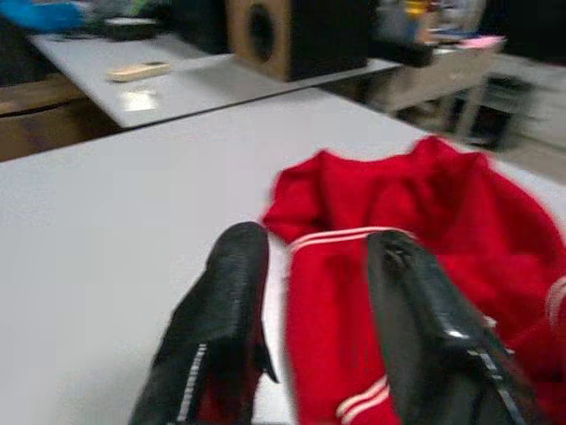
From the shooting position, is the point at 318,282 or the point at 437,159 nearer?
the point at 318,282

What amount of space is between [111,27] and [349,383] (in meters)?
1.11

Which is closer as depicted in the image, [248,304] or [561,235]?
[248,304]

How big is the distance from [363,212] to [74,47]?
958mm

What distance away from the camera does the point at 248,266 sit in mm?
74

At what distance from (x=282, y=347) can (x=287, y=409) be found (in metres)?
0.04

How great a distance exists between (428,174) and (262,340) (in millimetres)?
337

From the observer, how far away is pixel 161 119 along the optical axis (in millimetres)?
593

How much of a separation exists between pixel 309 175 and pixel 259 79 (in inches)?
18.83

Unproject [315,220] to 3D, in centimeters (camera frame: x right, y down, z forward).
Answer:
(3.1, 0.4, 35.5)

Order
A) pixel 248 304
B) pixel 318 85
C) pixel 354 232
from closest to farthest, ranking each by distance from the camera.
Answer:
pixel 248 304 < pixel 354 232 < pixel 318 85

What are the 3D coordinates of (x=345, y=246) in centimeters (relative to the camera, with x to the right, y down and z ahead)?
(5.3, 2.6, 31.1)

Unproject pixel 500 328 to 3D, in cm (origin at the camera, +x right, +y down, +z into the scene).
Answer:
(14.1, 7.2, 23.0)

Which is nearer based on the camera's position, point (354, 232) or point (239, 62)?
point (354, 232)

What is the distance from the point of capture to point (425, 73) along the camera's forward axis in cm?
98.5

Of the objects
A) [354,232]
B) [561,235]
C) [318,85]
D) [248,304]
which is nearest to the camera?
[248,304]

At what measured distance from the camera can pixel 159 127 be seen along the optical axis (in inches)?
22.68

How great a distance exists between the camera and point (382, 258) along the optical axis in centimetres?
8.5

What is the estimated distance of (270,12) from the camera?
72.3 cm

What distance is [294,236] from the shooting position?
0.35 metres

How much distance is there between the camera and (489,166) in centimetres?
30.7

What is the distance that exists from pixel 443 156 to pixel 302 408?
30.8 cm

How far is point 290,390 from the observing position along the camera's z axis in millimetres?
246
